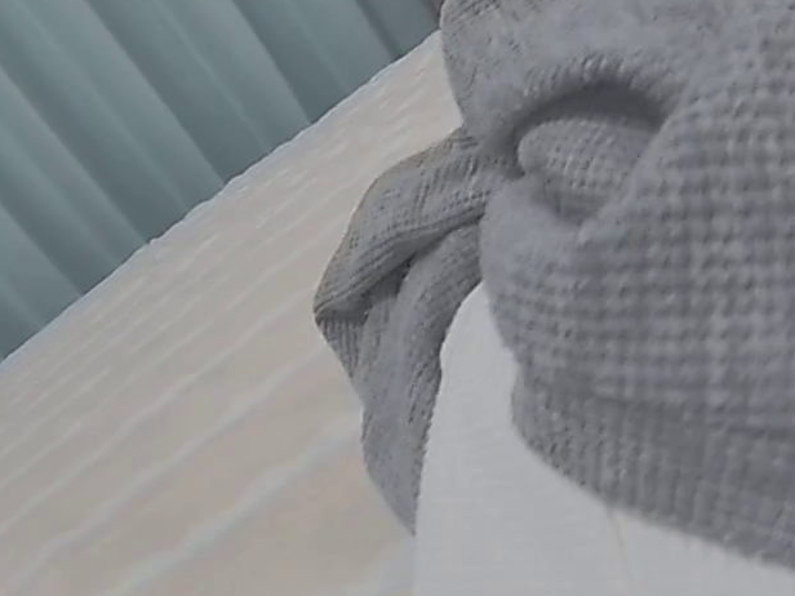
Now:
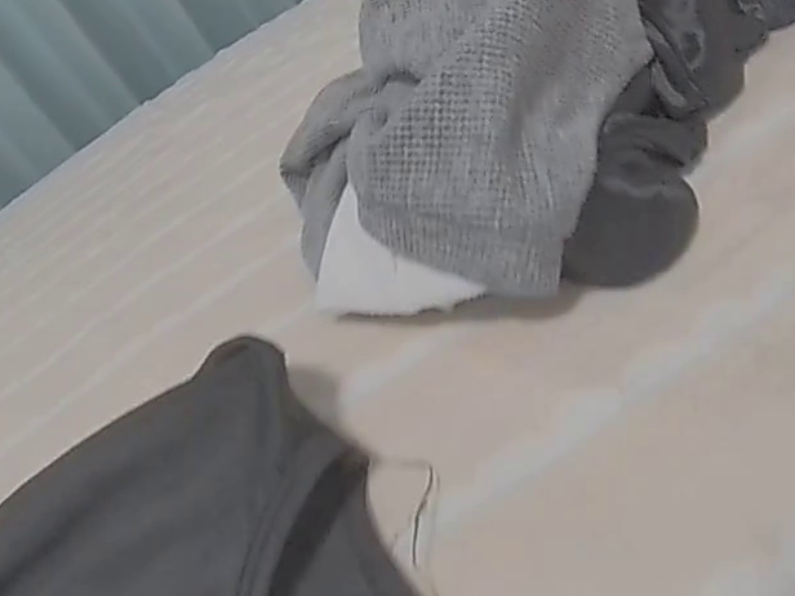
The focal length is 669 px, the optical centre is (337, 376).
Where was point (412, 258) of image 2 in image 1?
[681, 528]
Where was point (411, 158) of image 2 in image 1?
[709, 273]
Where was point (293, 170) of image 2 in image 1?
[336, 313]
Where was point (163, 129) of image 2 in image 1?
[166, 270]
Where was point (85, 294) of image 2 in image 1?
[50, 497]
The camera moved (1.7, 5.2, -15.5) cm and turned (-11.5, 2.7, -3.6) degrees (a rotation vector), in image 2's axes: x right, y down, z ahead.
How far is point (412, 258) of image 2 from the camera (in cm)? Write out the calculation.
In image 1: (681, 528)
Lens distortion: too large to triangulate
Estimated depth ≈ 25.5 cm
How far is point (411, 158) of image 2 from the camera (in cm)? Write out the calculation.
In image 1: (709, 273)
Lens distortion: too large to triangulate
Estimated depth ≈ 22.8 cm
